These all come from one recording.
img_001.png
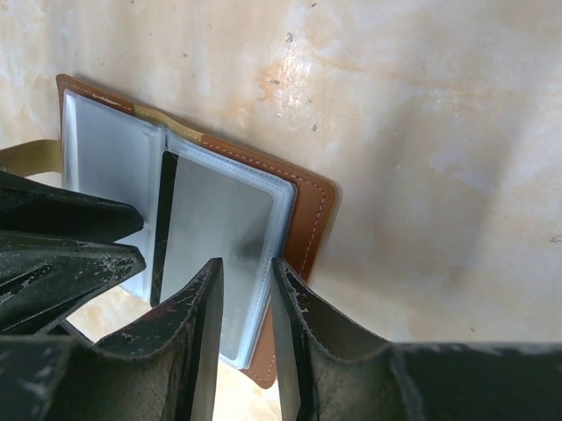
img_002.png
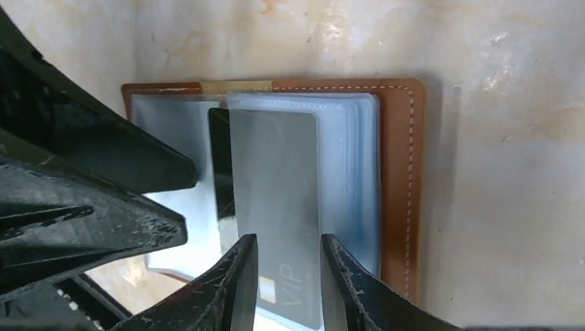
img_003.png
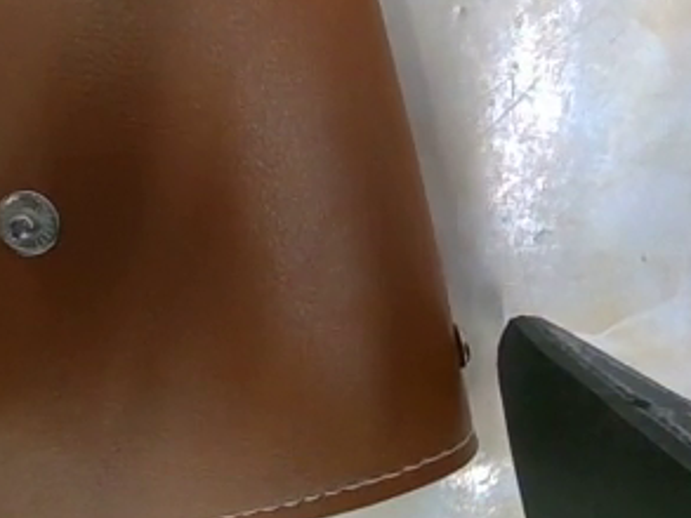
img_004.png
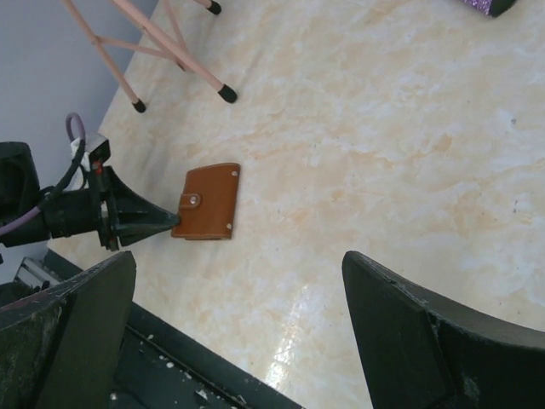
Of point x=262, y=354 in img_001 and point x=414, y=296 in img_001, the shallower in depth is point x=414, y=296 in img_001.
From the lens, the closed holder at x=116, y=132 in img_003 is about 12.9 cm away.
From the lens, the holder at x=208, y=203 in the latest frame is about 47.7 cm away.
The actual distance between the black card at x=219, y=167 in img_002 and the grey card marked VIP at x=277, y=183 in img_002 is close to 3.2 cm.
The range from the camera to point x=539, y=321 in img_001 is 11.1 cm.
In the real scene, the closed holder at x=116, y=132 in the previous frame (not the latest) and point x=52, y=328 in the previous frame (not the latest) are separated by 2.9 cm, point to point.
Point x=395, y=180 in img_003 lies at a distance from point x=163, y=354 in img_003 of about 3.9 cm.
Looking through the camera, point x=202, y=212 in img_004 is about 47.6 cm away.
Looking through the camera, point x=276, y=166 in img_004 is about 46.3 cm away.
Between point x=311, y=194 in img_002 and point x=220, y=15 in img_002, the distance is 8.4 cm.
